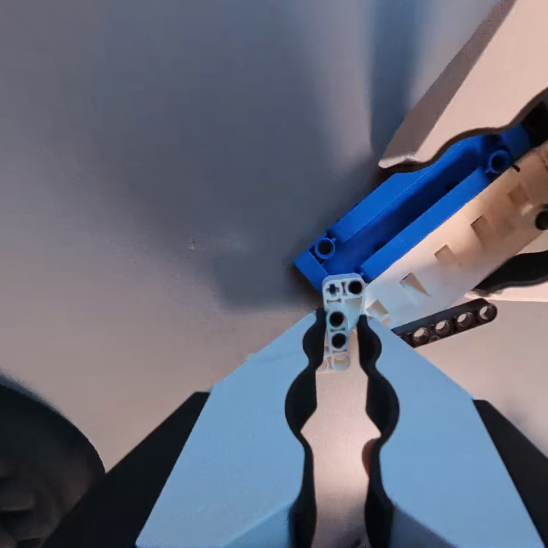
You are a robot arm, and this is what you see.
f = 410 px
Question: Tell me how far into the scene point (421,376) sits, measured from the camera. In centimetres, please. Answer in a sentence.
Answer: In this image, the depth of point (421,376) is roughly 9.3 cm.

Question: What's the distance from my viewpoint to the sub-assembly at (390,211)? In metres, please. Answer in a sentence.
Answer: The sub-assembly at (390,211) is at a depth of 0.149 m.

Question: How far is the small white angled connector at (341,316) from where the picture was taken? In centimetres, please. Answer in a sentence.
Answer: The camera is separated from the small white angled connector at (341,316) by 14.2 cm.

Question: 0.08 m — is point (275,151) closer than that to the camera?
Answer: Nope

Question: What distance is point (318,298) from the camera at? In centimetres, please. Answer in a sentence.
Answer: Seen from the camera, point (318,298) lies at a depth of 15.9 cm.

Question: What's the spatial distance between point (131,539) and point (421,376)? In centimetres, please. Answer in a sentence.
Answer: Point (131,539) and point (421,376) are 6.9 cm apart.

